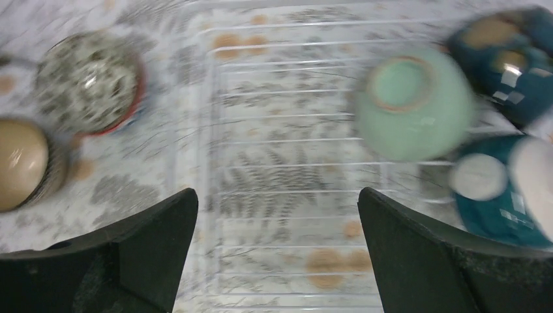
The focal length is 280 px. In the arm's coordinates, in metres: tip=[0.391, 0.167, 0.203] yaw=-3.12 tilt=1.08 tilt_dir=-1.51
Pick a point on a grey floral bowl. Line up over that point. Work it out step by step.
Grey floral bowl: at (89, 84)
Where the gripper would land: (291, 207)
Error right in the image ≈ -0.253 m
Error up in the image ≈ 0.154 m
Image right, in the arm's axes = (cos(yaw), sin(yaw)) = (cos(-3.12), sin(-3.12)) = (-1.000, -0.022)
Image up, in the arm's axes = (-sin(yaw), cos(yaw)) = (0.022, -1.000)
Move = error right · image right + error up · image up = -0.253 · (-1.000, -0.022) + 0.154 · (0.022, -1.000) = (0.256, -0.148) m
Target = tip + move = (0.391, 0.167) + (0.256, -0.148) = (0.647, 0.019) m
Distance to move = √(0.256² + (-0.148)²) = 0.296 m
Lined up before moving (within 0.02 m)? 0.296 ≥ 0.02, so no
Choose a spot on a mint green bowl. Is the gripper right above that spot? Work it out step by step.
Mint green bowl: at (415, 111)
Where the gripper would land: (291, 207)
Error right in the image ≈ 0.112 m
Error up in the image ≈ 0.078 m
Image right, in the arm's axes = (cos(yaw), sin(yaw)) = (cos(-3.12), sin(-3.12)) = (-1.000, -0.022)
Image up, in the arm's axes = (-sin(yaw), cos(yaw)) = (0.022, -1.000)
Move = error right · image right + error up · image up = 0.112 · (-1.000, -0.022) + 0.078 · (0.022, -1.000) = (-0.110, -0.080) m
Target = tip + move = (0.391, 0.167) + (-0.110, -0.080) = (0.281, 0.087) m
Distance to move = √((-0.110)² + (-0.080)²) = 0.136 m
Lined up (within 0.02 m)? 0.136 ≥ 0.02, so no
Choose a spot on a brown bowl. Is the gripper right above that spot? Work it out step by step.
Brown bowl: at (33, 156)
Where the gripper would land: (291, 207)
Error right in the image ≈ -0.337 m
Error up in the image ≈ 0.068 m
Image right, in the arm's axes = (cos(yaw), sin(yaw)) = (cos(-3.12), sin(-3.12)) = (-1.000, -0.022)
Image up, in the arm's axes = (-sin(yaw), cos(yaw)) = (0.022, -1.000)
Move = error right · image right + error up · image up = -0.337 · (-1.000, -0.022) + 0.068 · (0.022, -1.000) = (0.338, -0.061) m
Target = tip + move = (0.391, 0.167) + (0.338, -0.061) = (0.729, 0.106) m
Distance to move = √(0.338² + (-0.061)²) = 0.343 m
Lined up (within 0.02 m)? 0.343 ≥ 0.02, so no
